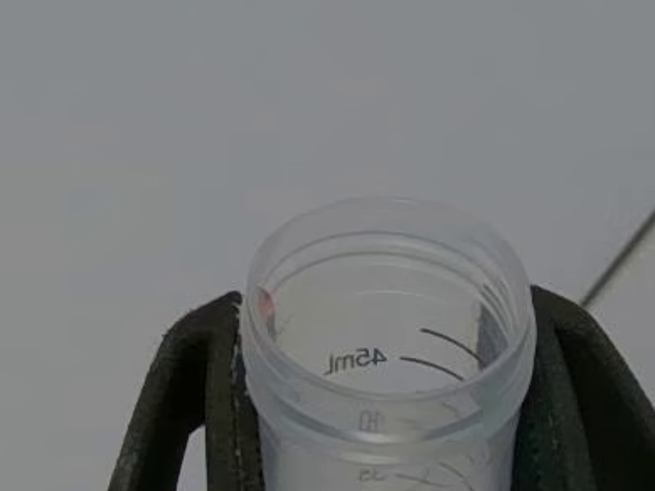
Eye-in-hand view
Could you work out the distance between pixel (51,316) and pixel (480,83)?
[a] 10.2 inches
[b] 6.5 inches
b
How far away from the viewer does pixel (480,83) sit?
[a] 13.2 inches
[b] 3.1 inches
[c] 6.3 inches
a
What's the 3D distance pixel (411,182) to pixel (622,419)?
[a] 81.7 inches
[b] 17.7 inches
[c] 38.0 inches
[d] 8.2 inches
d
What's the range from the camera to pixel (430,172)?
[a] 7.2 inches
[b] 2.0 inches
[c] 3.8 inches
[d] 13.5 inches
d
